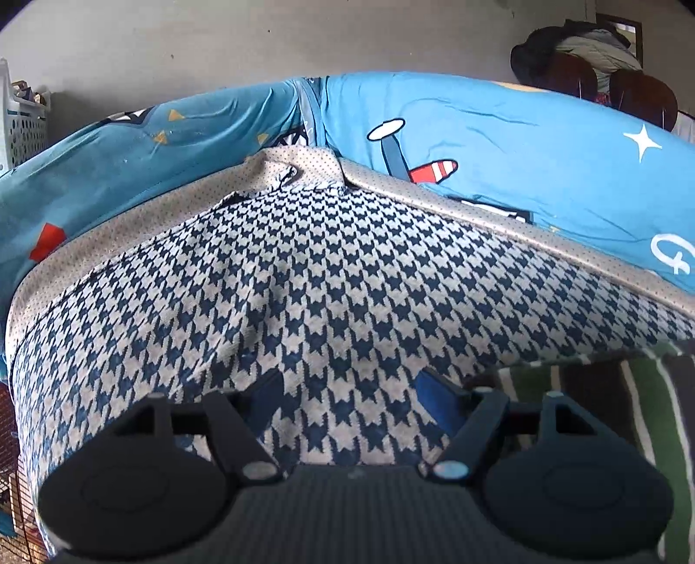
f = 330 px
In camera coordinates, the houndstooth blanket at <304, 278> has a depth of 25.9 centimeters.
In camera coordinates, the striped garment at <607, 403> has a depth of 11.3 centimeters.
In camera coordinates, point <367, 284> has a depth of 25.3 centimeters.
